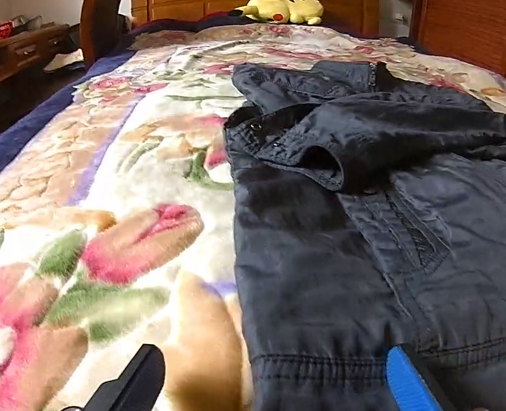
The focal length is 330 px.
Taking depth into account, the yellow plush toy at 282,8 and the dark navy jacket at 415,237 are 163.7 cm apart.
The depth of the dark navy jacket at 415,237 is 17.3 cm.
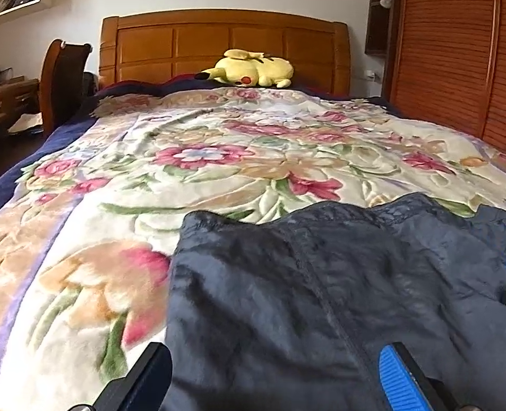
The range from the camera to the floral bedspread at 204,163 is 59.4 cm.
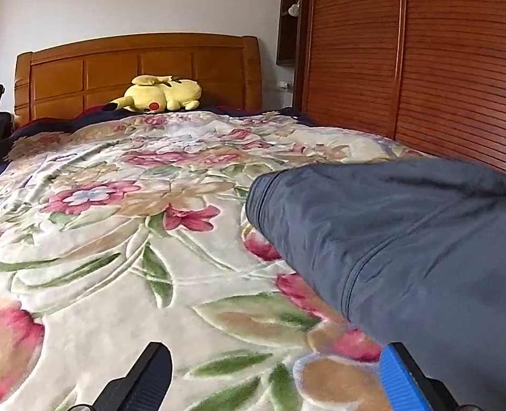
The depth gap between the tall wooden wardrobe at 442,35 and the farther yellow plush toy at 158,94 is 61.7 cm.
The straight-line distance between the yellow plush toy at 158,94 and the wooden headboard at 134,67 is 29.8 cm.
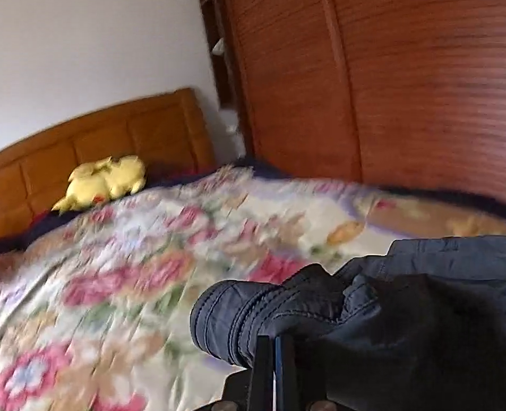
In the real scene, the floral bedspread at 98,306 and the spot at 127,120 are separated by 120.9 cm, point to point.
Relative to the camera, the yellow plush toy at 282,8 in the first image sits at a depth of 144.8 cm.
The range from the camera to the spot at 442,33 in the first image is 127.8 cm.
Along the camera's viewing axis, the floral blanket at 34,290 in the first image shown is 16.5 cm out.
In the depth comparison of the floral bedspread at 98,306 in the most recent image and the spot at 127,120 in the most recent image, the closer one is the floral bedspread at 98,306 in the most recent image.
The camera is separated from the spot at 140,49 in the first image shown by 117.0 cm.
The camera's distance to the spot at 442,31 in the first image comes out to 128.5 cm.
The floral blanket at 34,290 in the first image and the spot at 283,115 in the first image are 27.8 cm apart.
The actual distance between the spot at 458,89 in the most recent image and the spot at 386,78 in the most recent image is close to 22.7 cm.
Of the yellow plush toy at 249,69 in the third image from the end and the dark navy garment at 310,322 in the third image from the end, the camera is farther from the yellow plush toy.
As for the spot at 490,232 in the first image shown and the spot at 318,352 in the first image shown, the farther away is the spot at 490,232 in the first image shown.
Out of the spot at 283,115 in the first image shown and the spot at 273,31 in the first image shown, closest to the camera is the spot at 283,115 in the first image shown.
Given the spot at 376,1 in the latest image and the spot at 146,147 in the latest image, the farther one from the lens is the spot at 146,147 in the latest image.
